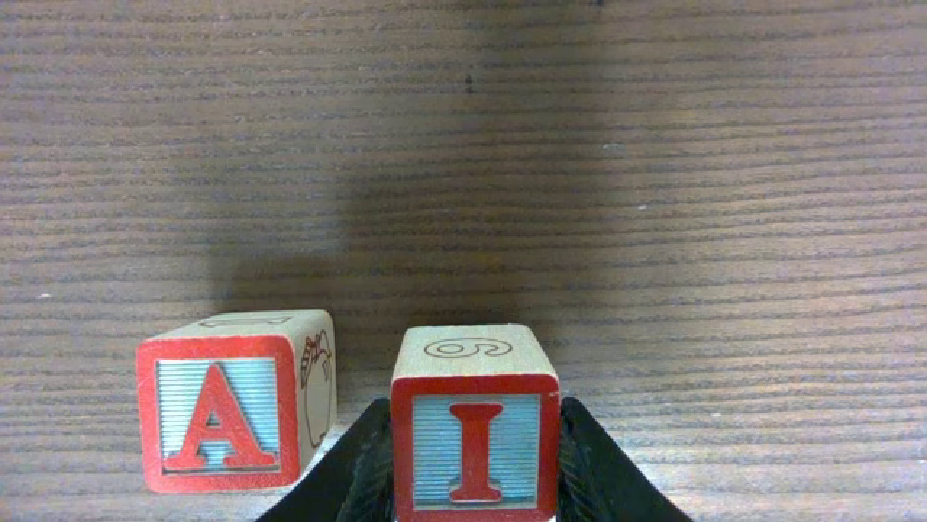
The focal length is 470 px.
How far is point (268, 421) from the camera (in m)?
0.090
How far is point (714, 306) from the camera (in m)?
0.122
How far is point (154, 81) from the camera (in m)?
0.113
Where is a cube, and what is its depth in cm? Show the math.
Location: (236, 370)
Opposite edges: (140, 407), (335, 395)
Size in pixels = sqrt((335 - 140)**2 + (407 - 395)**2) = 195 px
True size ~ 3.9 cm
Distance = focal length * true size / size in pixels = 470 * 3.9 / 195 = 9.4 cm
